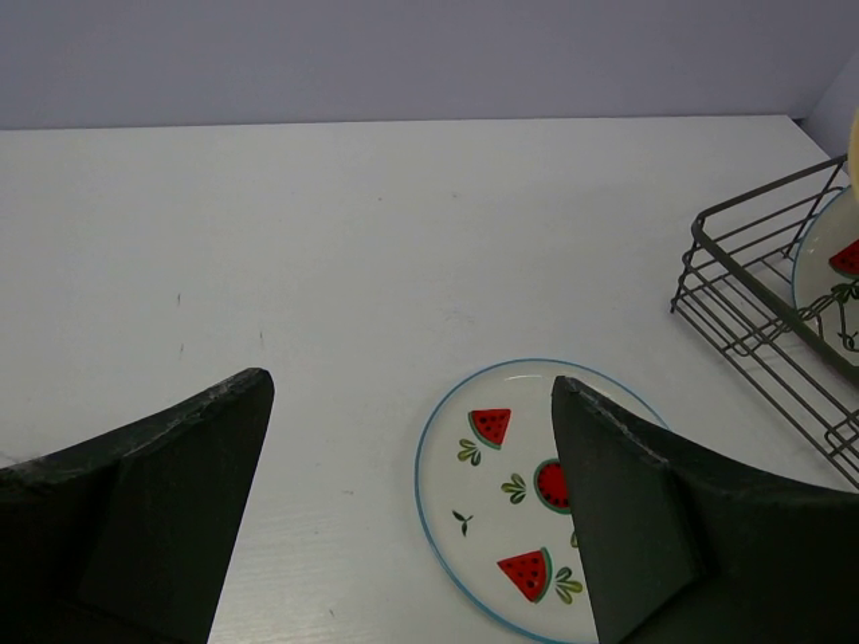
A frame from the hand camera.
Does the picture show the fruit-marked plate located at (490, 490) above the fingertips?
no

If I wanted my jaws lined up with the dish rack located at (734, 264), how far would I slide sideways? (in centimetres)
right: 23.1

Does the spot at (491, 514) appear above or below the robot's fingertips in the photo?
below

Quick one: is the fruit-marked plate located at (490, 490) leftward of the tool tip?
no

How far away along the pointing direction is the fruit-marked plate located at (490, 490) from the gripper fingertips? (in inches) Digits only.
2.6

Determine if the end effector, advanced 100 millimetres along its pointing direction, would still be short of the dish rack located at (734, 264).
yes

